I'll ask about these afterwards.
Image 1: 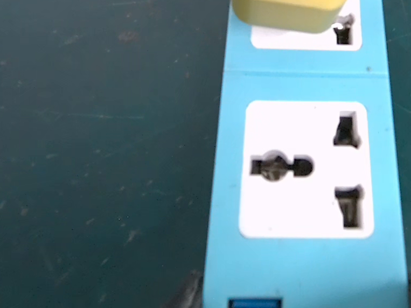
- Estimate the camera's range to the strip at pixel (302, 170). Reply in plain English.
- About 0.094 meters from the camera.
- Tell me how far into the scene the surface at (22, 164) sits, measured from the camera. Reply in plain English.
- Approximately 0.147 meters.
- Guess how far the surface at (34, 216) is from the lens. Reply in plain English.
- Roughly 0.141 meters from the viewpoint.
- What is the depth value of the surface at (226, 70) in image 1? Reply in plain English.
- About 0.102 meters.
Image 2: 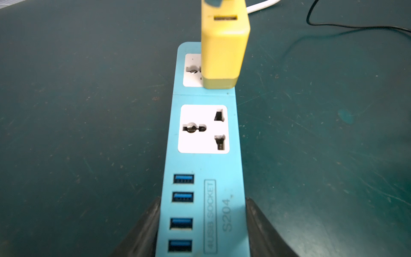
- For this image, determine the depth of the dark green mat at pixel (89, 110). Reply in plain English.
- Roughly 0.140 meters.
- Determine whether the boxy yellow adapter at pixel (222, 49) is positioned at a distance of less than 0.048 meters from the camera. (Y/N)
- N
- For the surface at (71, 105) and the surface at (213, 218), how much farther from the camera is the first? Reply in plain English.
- Roughly 0.061 meters.
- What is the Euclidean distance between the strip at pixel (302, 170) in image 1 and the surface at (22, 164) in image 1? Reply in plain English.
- It's about 0.099 meters.
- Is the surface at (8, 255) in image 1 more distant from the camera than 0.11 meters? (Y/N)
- Y
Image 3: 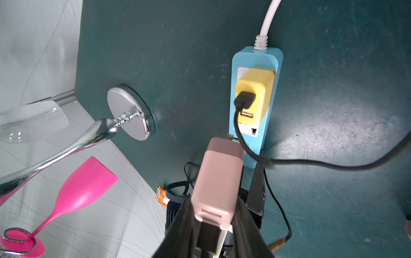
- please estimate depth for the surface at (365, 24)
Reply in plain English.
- 0.121 meters or so.
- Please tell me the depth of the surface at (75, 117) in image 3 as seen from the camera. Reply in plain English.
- About 0.562 meters from the camera.
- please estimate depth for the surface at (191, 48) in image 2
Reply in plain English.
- Somewhere near 0.126 meters.
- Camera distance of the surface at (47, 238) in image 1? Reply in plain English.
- I'd say 0.138 meters.
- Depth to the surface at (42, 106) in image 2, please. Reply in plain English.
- The surface at (42, 106) in image 2 sits about 0.142 meters away.
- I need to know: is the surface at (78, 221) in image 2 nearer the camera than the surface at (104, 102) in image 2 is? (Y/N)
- Y
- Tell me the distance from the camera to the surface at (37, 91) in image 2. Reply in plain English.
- Approximately 0.149 meters.
